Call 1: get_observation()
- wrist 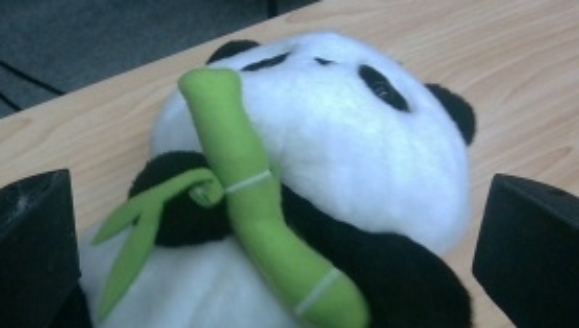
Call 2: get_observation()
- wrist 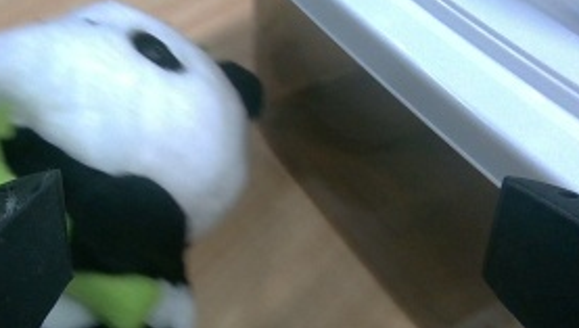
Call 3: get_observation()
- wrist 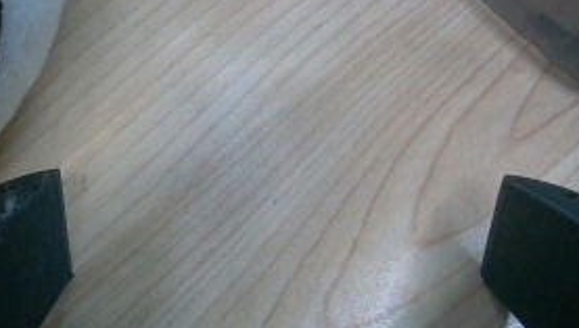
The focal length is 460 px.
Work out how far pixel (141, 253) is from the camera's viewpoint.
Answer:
9.5 centimetres
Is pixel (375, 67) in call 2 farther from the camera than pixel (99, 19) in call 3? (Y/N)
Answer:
Y
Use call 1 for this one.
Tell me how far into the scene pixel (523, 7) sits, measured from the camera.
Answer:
37.5 centimetres
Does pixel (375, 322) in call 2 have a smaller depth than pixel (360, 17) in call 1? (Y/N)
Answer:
Y
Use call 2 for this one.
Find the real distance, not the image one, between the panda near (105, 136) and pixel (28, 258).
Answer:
9.2 centimetres
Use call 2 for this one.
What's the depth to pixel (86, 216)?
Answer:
11.9 centimetres
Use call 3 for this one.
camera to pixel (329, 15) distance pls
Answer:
13.2 centimetres
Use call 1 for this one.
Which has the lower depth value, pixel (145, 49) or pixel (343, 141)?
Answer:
pixel (343, 141)
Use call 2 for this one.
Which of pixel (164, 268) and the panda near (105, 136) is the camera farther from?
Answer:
the panda near (105, 136)
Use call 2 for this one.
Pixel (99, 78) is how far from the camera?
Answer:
15.6 centimetres
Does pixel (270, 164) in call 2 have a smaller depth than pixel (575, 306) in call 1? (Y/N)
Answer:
N
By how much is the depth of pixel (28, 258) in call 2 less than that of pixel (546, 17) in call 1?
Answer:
30.1 centimetres
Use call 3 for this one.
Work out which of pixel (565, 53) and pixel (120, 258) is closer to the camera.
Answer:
pixel (120, 258)
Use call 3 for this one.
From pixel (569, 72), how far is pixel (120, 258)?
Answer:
12.5 centimetres
